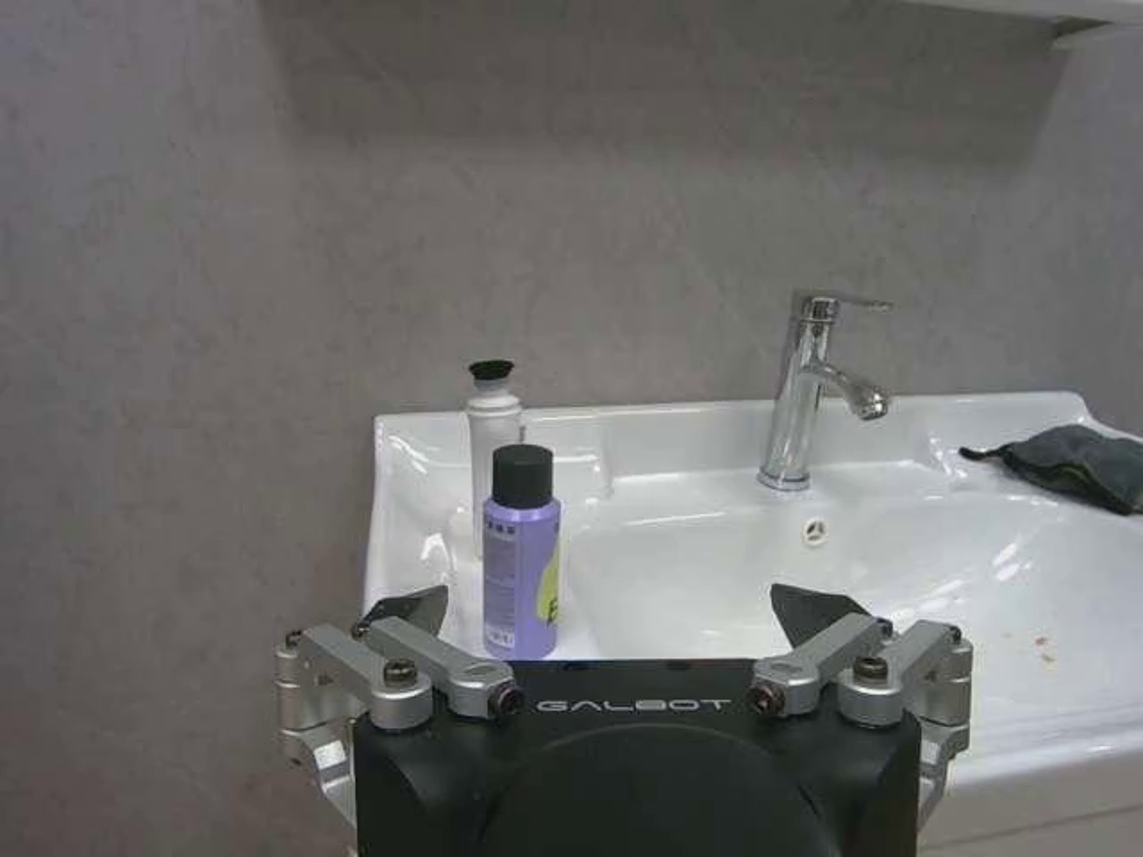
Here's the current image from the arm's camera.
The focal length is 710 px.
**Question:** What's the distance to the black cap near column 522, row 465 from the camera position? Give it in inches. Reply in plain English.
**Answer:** The black cap near column 522, row 465 appears at a camera distance of 14.9 inches.

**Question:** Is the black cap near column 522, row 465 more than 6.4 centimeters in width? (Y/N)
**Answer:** N

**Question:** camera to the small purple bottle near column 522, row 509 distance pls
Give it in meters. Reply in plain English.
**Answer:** In this image, the depth of the small purple bottle near column 522, row 509 is roughly 0.385 meters.

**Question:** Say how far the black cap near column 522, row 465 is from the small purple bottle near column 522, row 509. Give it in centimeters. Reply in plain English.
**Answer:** distance from the black cap near column 522, row 465 to the small purple bottle near column 522, row 509 is roughly 2.5 centimeters

